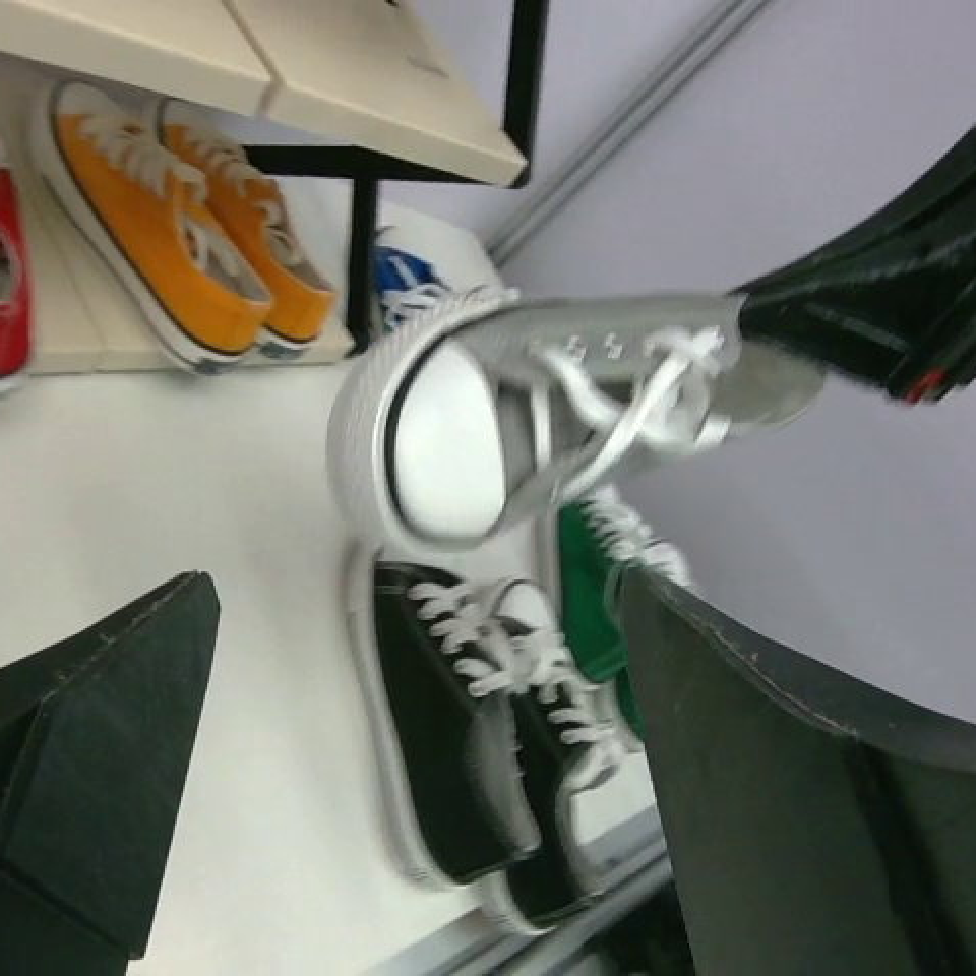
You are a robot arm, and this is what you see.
Split the photo with one vertical cut so the black shoe at 438,706 and the orange shoe at 127,192 land in different parts: is the black shoe at 438,706 in the left or right part? Answer: right
If this photo were rotated 90 degrees counterclockwise, would the orange shoe at 127,192 end up below or above the green shoe at 606,537? Answer: below
Suppose the image were accidentally flipped horizontally. Would the black shoe at 438,706 then show up to the left or right of the green shoe at 606,537? Answer: right
At a constant speed, which of the black shoe at 438,706 or the green shoe at 606,537 would the camera reach sooner if heading straight for it? Answer: the black shoe
With two side-by-side cameras at this spot, which would have the bigger pixel offset between views: the black shoe at 438,706 or the green shoe at 606,537? Answer: the black shoe
